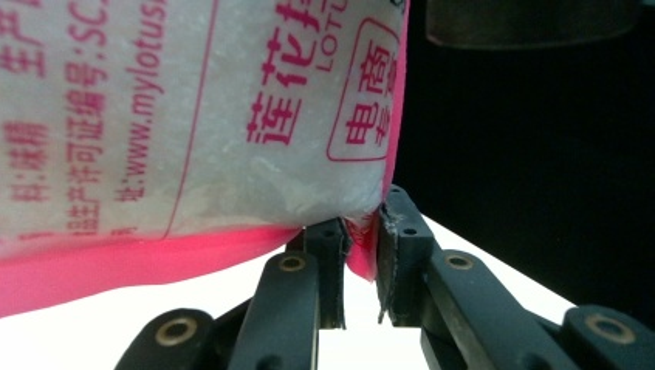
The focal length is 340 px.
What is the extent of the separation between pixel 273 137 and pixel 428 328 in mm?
56

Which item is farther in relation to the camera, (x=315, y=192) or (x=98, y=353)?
(x=98, y=353)

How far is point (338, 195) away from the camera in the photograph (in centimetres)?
8.1

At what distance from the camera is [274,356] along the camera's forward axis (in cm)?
4.9

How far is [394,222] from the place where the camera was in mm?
81

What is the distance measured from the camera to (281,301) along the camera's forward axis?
0.198 feet

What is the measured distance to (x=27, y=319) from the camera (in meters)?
0.15

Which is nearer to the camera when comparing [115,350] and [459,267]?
[459,267]

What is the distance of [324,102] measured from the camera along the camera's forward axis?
0.07 metres

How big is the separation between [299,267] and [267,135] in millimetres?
28

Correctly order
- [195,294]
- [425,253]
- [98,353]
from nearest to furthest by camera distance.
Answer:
[425,253] < [98,353] < [195,294]

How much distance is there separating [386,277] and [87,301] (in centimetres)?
16.4

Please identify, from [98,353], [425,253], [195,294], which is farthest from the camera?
[195,294]

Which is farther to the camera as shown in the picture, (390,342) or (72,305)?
(390,342)

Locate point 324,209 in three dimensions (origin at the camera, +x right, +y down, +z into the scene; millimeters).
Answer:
(-1, 6, 81)

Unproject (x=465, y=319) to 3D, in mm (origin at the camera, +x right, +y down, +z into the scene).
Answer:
(23, 23, 57)

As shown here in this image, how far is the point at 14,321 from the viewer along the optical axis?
14.9cm

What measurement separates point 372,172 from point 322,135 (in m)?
0.02

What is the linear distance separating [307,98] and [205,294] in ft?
0.53

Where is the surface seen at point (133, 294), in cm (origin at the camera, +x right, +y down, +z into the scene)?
(-10.3, 5.9, 17.8)

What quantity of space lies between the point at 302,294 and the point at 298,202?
23 millimetres

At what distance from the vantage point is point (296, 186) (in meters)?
0.08

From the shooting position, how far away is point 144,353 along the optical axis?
0.05 m
